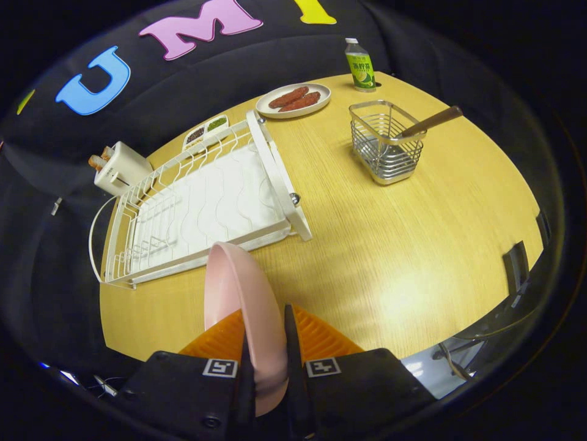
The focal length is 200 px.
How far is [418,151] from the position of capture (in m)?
0.211

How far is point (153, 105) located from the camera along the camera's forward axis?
443mm

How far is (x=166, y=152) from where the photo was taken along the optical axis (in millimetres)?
519

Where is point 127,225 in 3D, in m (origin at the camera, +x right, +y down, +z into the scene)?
(-0.447, 0.009, 0.407)

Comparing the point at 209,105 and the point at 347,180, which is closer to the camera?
the point at 347,180

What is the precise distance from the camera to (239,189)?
329mm

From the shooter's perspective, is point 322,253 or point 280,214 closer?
point 322,253

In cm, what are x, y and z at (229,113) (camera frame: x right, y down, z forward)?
(-18.5, -38.0, 51.1)

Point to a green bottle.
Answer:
(360, 65)

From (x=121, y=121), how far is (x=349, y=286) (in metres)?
0.857

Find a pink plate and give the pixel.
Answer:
(237,294)

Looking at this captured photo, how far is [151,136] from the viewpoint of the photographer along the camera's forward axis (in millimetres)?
544

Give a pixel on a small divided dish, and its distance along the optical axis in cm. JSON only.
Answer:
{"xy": [205, 130], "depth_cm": 47.4}

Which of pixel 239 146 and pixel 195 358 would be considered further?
pixel 239 146

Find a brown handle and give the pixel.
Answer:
(431, 121)

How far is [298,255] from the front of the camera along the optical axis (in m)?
0.260

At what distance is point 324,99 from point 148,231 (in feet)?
1.787

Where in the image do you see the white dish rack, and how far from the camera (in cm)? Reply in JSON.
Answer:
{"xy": [200, 202], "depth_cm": 34.3}

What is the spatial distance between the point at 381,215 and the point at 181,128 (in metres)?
0.724

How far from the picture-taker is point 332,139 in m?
0.344

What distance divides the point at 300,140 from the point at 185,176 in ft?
0.874

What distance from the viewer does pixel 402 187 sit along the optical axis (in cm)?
26.1

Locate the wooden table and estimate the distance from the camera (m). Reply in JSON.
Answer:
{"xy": [396, 257], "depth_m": 0.223}
